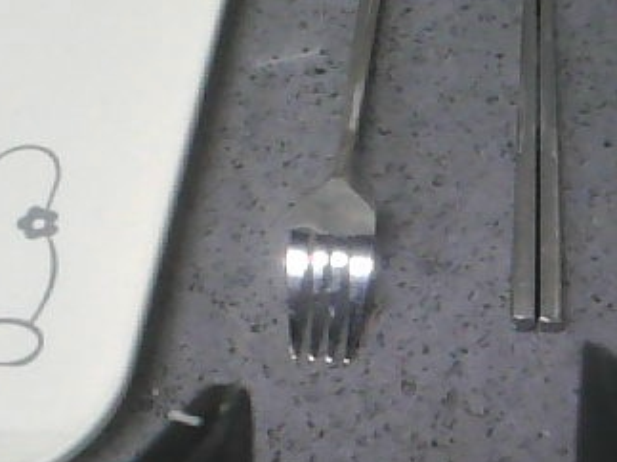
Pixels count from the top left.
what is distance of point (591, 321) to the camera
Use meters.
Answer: 0.255
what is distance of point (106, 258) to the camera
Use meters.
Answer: 0.278
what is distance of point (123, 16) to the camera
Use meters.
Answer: 0.326
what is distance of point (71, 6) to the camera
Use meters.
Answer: 0.330
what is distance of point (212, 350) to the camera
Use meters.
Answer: 0.261
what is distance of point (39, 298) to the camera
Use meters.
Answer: 0.273
